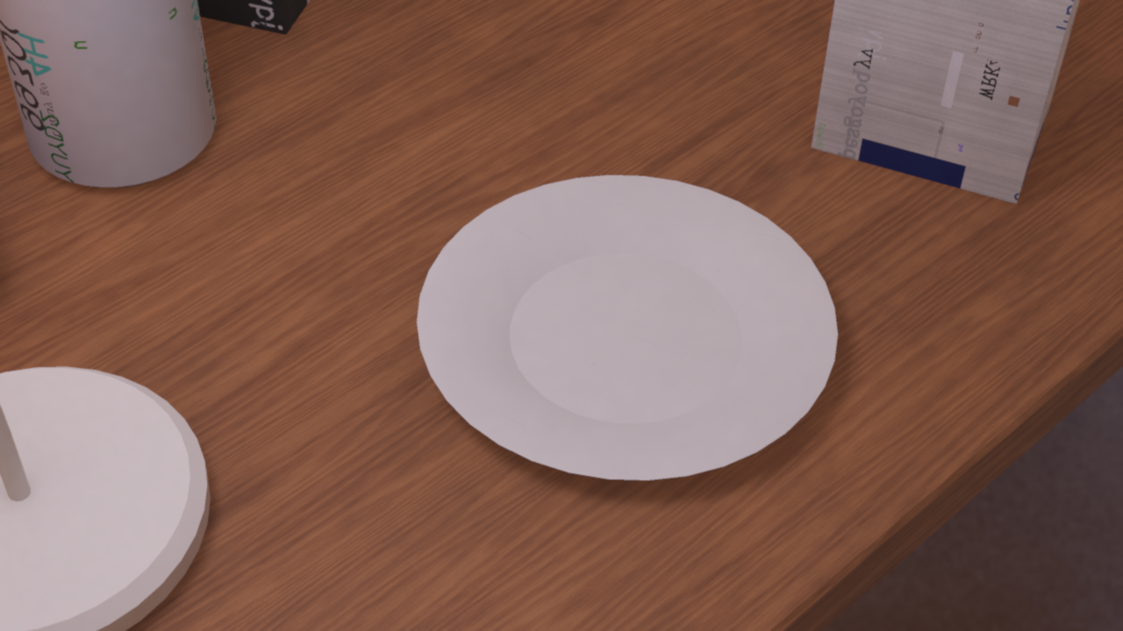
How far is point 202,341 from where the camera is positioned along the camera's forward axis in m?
0.65

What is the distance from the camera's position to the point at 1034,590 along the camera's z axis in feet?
5.32

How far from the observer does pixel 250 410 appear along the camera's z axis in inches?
24.54

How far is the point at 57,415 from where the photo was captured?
59.7 centimetres

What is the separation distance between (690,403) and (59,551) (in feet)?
0.73

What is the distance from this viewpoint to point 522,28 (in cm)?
78.2

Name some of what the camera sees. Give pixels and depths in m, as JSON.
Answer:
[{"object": "plate", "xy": [627, 327], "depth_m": 0.649}]

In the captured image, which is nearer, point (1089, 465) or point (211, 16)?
point (211, 16)

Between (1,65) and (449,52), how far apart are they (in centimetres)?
19.6

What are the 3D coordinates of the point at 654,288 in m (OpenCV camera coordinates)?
(0.036, -0.010, 0.664)

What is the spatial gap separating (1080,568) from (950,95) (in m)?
1.07

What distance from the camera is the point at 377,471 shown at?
605 millimetres

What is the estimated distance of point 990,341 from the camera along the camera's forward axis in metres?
0.65

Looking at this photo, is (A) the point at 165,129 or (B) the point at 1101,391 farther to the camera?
(B) the point at 1101,391

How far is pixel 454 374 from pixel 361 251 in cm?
8.7

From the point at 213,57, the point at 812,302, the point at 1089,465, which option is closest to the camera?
the point at 812,302

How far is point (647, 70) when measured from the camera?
0.76 m

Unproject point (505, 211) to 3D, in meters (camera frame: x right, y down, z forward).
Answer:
(-0.022, -0.041, 0.677)
